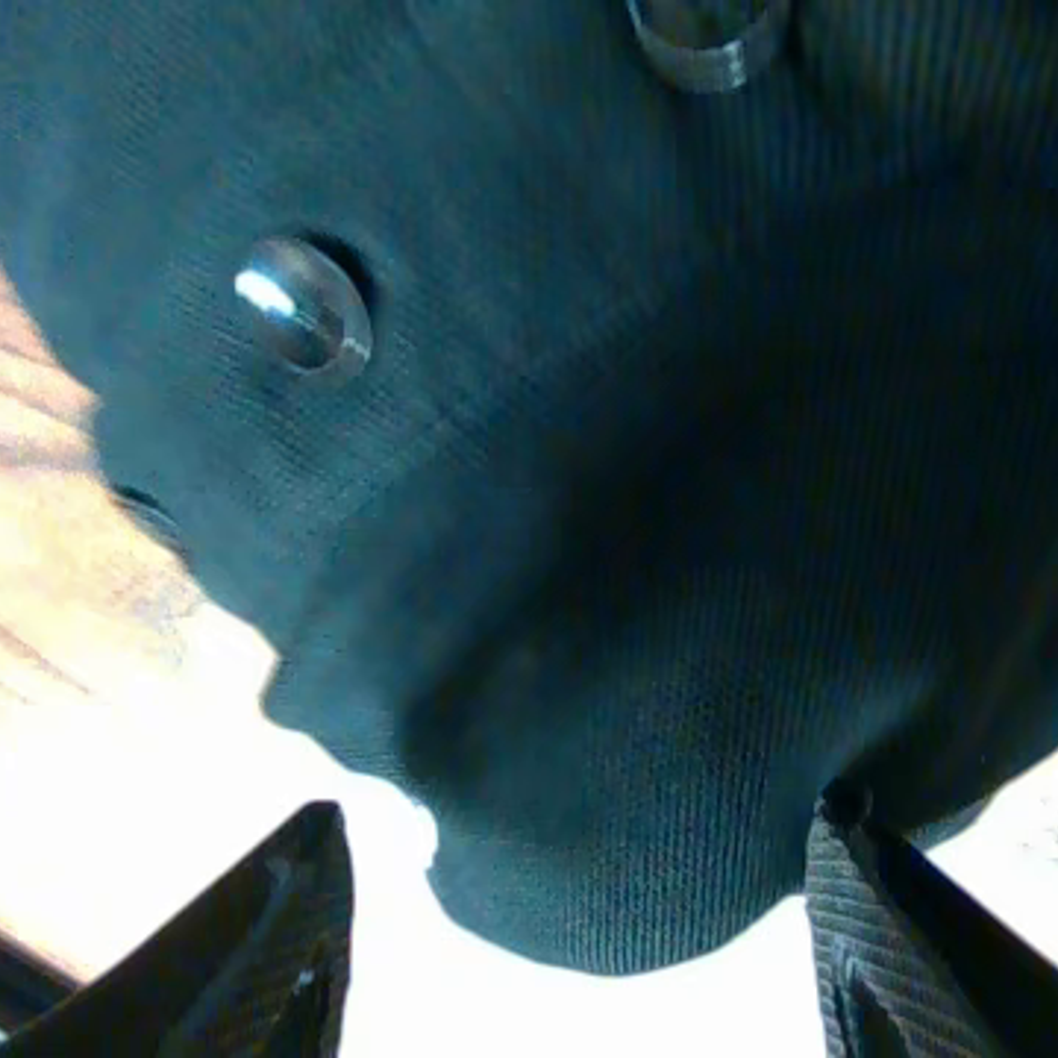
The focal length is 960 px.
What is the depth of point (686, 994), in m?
0.188
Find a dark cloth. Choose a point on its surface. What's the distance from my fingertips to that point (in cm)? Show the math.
Where the fingertips would meet: at (571, 875), depth ≈ 9.5 cm
Dark cloth: at (938, 354), depth ≈ 11.0 cm
Forward = object depth - fingertip depth = 11.0 - 9.5 = 1.5 cm
Right of the fingertips ≈ 4.3 cm
Down from the fingertips ≈ -5.5 cm
Total distance = √(forward² + right² + down²) = √(1.5² + 4.3² + (-5.5)²) = 7.1 cm
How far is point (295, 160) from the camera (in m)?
0.131
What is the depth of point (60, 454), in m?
0.199
